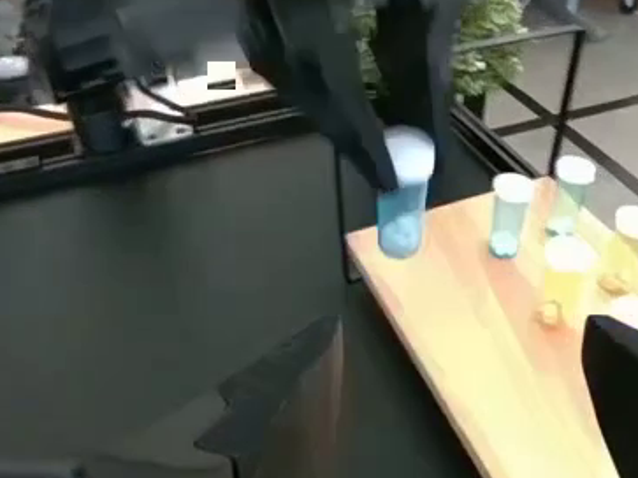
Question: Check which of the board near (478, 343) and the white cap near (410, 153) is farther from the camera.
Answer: the board

